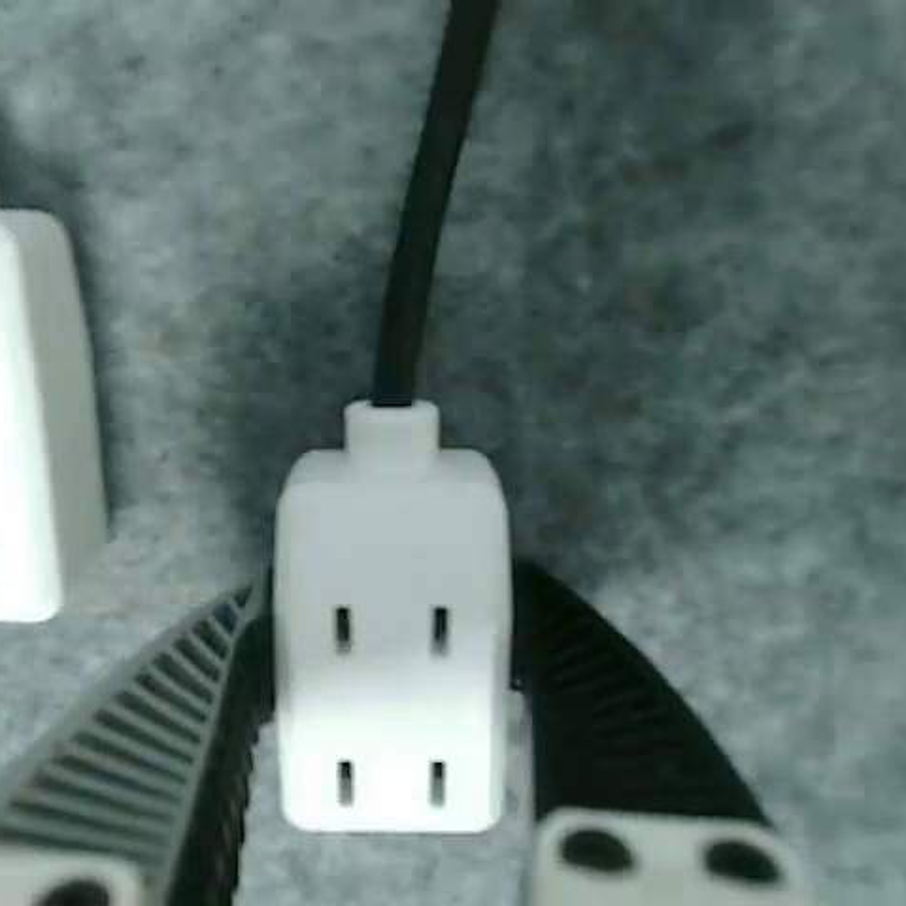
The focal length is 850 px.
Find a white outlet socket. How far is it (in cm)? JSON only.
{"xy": [391, 569], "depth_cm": 10.2}
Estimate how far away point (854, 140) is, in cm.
10.6
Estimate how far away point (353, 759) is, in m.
0.11
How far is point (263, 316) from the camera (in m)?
0.12
